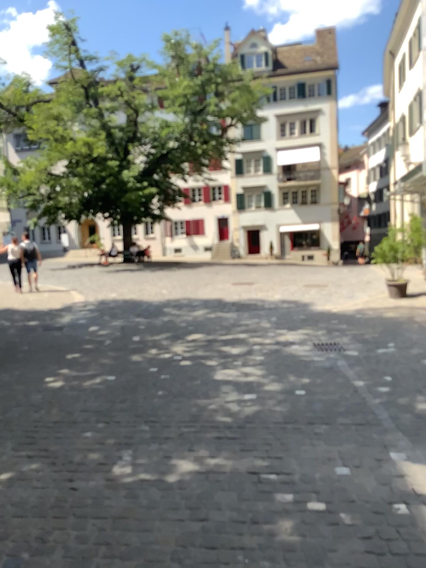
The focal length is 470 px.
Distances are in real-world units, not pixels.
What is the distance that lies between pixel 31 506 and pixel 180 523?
2.82ft

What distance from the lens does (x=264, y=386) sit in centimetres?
465

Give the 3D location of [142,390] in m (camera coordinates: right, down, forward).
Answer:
(-0.70, 1.05, 4.55)

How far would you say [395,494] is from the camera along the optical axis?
261cm

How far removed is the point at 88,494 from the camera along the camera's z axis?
8.81 ft

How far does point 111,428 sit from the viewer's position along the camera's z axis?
12.0 ft

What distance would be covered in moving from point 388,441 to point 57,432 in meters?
2.44

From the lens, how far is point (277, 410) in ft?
13.1

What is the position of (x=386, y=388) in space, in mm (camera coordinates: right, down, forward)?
(1624, 999, 4426)

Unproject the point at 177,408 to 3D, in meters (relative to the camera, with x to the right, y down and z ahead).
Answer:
(-0.32, 1.09, 4.07)

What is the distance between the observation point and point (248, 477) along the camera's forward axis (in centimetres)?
285

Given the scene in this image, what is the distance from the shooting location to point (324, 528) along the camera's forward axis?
232 cm

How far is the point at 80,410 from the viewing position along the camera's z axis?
159 inches

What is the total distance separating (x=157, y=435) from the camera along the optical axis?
3.52m

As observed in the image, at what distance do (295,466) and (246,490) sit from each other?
0.44 meters
